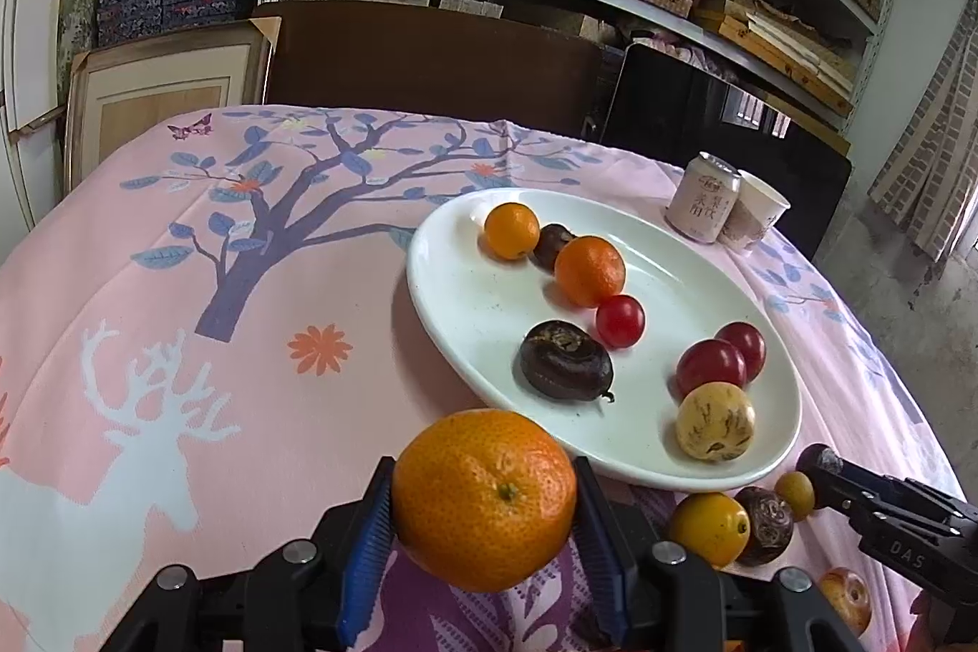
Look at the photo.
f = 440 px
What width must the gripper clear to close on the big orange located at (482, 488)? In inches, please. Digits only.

1.7

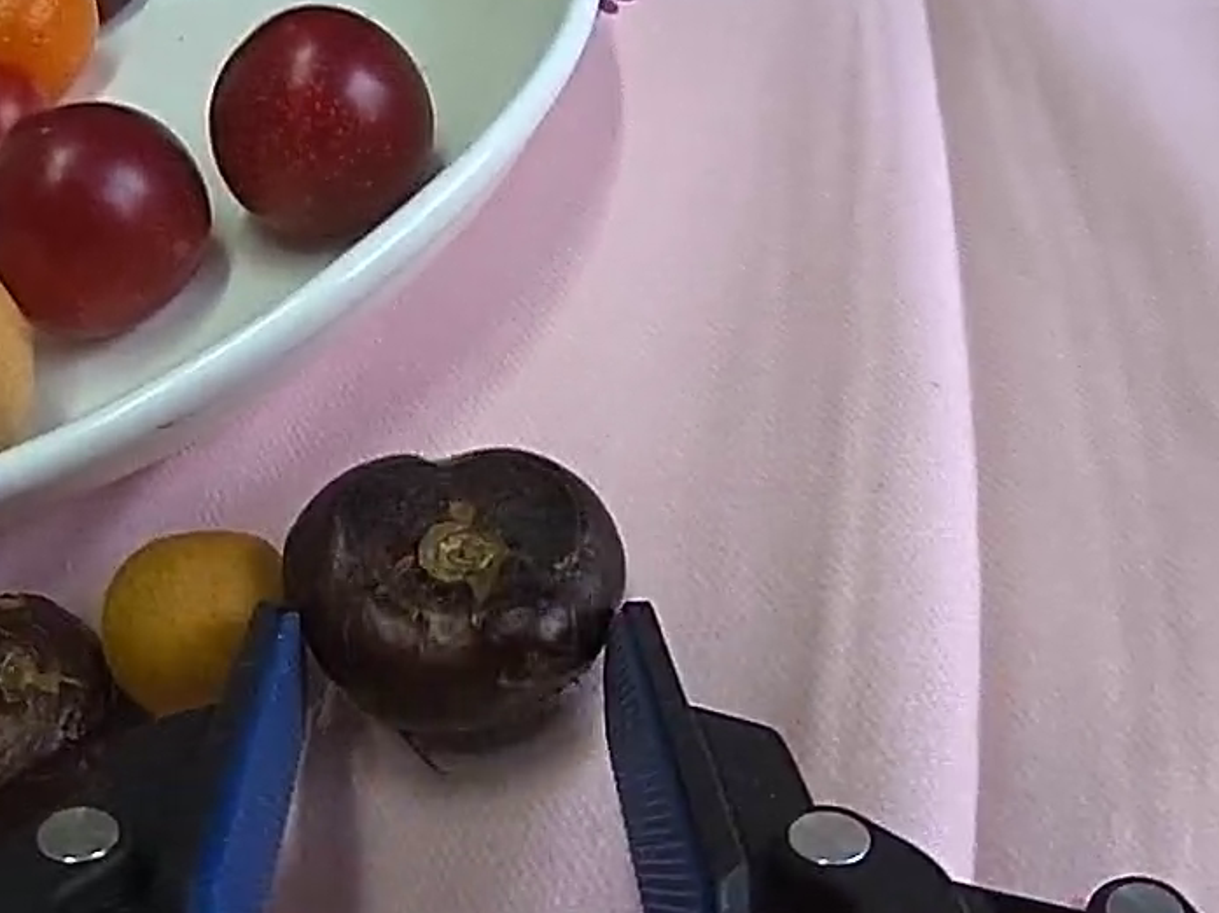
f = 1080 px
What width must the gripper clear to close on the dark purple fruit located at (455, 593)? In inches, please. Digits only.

1.4

